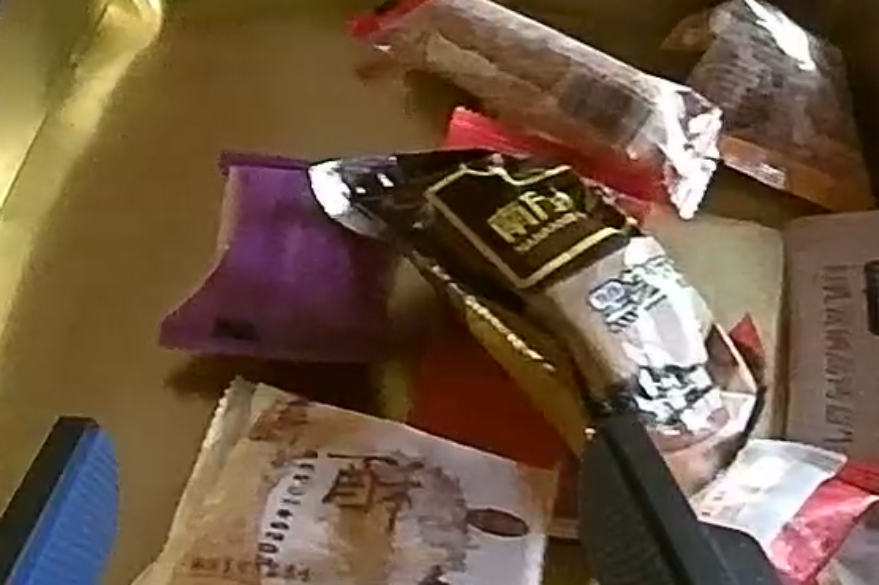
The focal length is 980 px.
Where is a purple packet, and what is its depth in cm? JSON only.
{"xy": [293, 286], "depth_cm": 23.1}
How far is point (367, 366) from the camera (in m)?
0.237
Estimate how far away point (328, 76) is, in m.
0.319
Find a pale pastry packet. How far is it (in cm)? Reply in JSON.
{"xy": [347, 565], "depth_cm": 18.2}
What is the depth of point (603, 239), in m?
0.217
